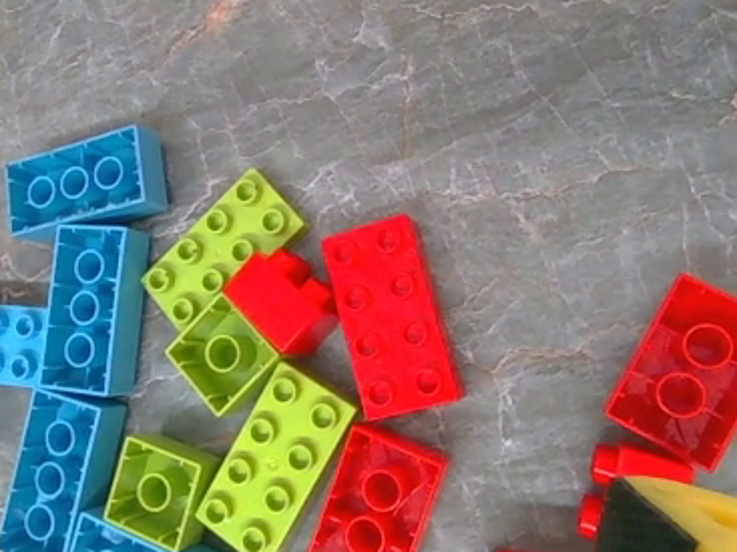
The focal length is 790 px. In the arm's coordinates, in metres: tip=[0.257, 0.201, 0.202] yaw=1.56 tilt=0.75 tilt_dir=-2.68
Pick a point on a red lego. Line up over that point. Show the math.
Red lego: pixel (364, 546)
Where the gripper would land: (485, 423)
Offset right in the picture ≈ -0.038 m
Offset up in the picture ≈ -0.038 m
Picture right, in the arm's axes = (cos(yaw), sin(yaw)) = (cos(1.56), sin(1.56)) = (0.011, 1.000)
Picture up, in the arm's axes = (-sin(yaw), cos(yaw)) = (-1.000, 0.011)
Move = offset right × picture right + offset up × picture up = -0.038 × (0.011, 1.000) + (-0.038) × (-1.000, 0.011) = (0.038, -0.038) m
Goal = tip + move = (0.257, 0.201) + (0.038, -0.038) = (0.295, 0.163) m
Distance to move = √(0.038² + (-0.038)²) = 0.054 m
Lined up to begin with (within 0.02 m)? 0.054 ≥ 0.02, so no
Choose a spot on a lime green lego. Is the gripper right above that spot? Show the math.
Lime green lego: pixel (252, 219)
Where the gripper would land: (485, 423)
Offset right in the picture ≈ -0.080 m
Offset up in the picture ≈ 0.074 m
Picture right, in the arm's axes = (cos(yaw), sin(yaw)) = (cos(1.56), sin(1.56)) = (0.011, 1.000)
Picture up, in the arm's axes = (-sin(yaw), cos(yaw)) = (-1.000, 0.011)
Move = offset right × picture right + offset up × picture up = -0.080 × (0.011, 1.000) + 0.074 × (-1.000, 0.011) = (-0.075, -0.079) m
Goal = tip + move = (0.257, 0.201) + (-0.075, -0.079) = (0.182, 0.122) m
Distance to move = √((-0.075)² + (-0.079)²) = 0.109 m
Lined up (within 0.02 m)? 0.109 ≥ 0.02, so no
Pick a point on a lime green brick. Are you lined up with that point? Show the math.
Lime green brick: pixel (163, 476)
Where the gripper would land: (485, 423)
Offset right in the picture ≈ -0.109 m
Offset up in the picture ≈ -0.019 m
Picture right, in the arm's axes = (cos(yaw), sin(yaw)) = (cos(1.56), sin(1.56)) = (0.011, 1.000)
Picture up, in the arm's axes = (-sin(yaw), cos(yaw)) = (-1.000, 0.011)
Move = offset right × picture right + offset up × picture up = -0.109 × (0.011, 1.000) + (-0.019) × (-1.000, 0.011) = (0.018, -0.109) m
Goal = tip + move = (0.257, 0.201) + (0.018, -0.109) = (0.275, 0.092) m
Distance to move = √(0.018² + (-0.109)²) = 0.110 m
Lined up (within 0.02 m)? 0.110 ≥ 0.02, so no
